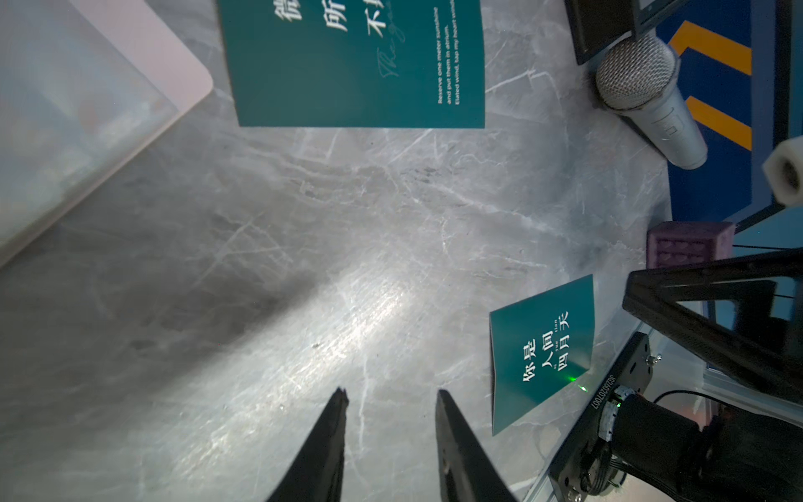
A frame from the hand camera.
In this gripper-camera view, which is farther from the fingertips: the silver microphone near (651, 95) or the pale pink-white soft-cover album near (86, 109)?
The silver microphone
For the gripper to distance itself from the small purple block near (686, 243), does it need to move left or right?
Left
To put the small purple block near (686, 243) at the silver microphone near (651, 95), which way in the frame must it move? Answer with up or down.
Up
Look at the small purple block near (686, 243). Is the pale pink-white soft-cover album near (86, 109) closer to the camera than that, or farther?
Closer
